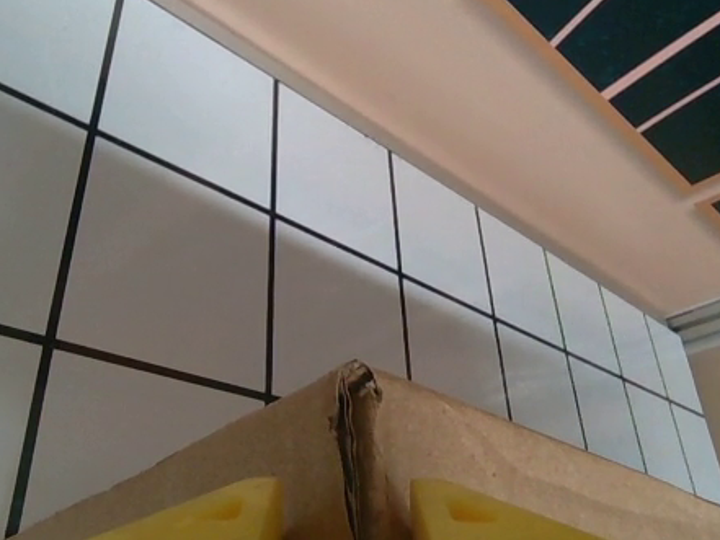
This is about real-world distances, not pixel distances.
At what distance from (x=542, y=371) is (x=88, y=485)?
0.35 m

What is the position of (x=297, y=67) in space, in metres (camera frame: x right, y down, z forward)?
(-0.040, -0.129, 0.411)

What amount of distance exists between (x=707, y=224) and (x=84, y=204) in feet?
1.91

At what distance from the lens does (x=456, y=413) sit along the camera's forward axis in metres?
0.11

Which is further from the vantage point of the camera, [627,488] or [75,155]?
[75,155]

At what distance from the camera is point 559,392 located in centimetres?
49.3

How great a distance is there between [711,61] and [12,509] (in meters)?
0.49

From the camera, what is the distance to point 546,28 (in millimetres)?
418

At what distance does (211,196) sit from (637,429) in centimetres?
44.4

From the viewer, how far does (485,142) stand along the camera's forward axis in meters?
0.51

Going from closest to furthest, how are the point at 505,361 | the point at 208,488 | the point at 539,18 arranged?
the point at 208,488 < the point at 539,18 < the point at 505,361

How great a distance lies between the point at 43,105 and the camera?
263mm

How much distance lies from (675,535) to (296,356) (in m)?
0.19

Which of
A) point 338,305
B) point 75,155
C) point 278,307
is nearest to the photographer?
point 75,155

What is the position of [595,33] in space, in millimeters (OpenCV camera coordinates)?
(152, -153, 424)

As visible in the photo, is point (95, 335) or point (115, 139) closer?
point (95, 335)

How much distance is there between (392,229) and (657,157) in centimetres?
26.3

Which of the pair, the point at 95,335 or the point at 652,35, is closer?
the point at 95,335

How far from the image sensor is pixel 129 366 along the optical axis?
0.809 ft

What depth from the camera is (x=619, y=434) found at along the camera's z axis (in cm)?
54.2

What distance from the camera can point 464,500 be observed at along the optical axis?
0.08 m

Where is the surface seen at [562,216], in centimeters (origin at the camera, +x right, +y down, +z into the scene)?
(18.5, -4.9, 59.9)

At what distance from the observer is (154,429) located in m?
0.24
